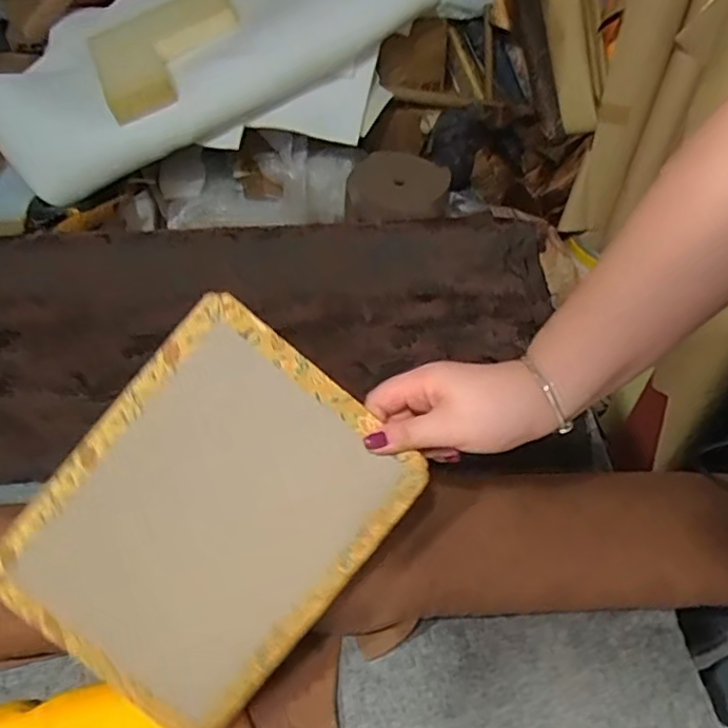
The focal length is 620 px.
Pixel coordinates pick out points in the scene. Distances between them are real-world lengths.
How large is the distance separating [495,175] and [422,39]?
0.385 metres

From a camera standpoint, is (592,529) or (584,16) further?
(584,16)

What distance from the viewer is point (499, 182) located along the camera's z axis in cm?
167.2

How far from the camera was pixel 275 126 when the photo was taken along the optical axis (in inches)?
60.31

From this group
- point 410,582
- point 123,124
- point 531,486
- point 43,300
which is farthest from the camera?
point 123,124

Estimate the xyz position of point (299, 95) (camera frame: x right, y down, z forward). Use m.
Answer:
(-0.149, -0.628, 1.467)

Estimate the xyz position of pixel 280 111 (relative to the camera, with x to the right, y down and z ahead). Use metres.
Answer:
(-0.196, -0.600, 1.490)

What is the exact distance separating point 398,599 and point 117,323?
537 mm

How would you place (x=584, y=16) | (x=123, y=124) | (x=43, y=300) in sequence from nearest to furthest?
(x=43, y=300) < (x=123, y=124) < (x=584, y=16)

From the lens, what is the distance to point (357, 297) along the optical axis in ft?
2.867

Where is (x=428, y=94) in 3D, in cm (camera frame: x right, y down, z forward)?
(17.3, -72.1, 166.7)

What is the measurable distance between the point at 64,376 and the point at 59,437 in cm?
10.1

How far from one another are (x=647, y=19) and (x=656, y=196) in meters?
1.091

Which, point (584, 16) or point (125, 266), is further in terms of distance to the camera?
point (584, 16)

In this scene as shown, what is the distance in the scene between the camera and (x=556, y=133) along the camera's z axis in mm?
1557

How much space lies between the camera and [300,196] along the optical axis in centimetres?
175.3

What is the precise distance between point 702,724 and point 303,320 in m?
0.621

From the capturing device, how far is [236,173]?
1697 mm

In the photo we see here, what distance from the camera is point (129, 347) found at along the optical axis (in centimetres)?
81.4

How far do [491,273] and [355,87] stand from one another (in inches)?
32.26

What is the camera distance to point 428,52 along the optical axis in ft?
5.147

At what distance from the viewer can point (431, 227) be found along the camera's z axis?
0.906m

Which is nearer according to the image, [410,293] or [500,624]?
[500,624]
